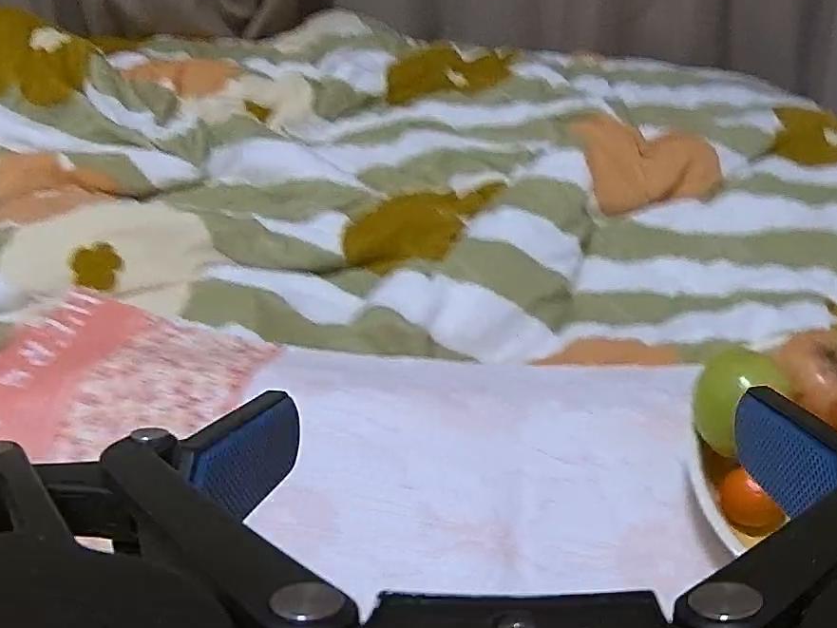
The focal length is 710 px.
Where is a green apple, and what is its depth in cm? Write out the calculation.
Pixel: (735, 370)
Endpoints: (699, 435), (767, 356)
Size in pixels = sqrt((767 - 699)**2 + (435 - 356)**2) = 104 px
Real size ~ 5.2 cm
Distance = focal length * real size / size in pixels = 710 * 5.2 / 104 = 35.5 cm
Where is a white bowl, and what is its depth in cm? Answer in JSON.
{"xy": [731, 532], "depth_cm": 30.3}
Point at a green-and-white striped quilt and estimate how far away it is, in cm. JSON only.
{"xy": [345, 185], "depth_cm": 89.8}
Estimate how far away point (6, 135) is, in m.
0.879
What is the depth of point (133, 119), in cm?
94.9
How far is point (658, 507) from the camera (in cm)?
35.3
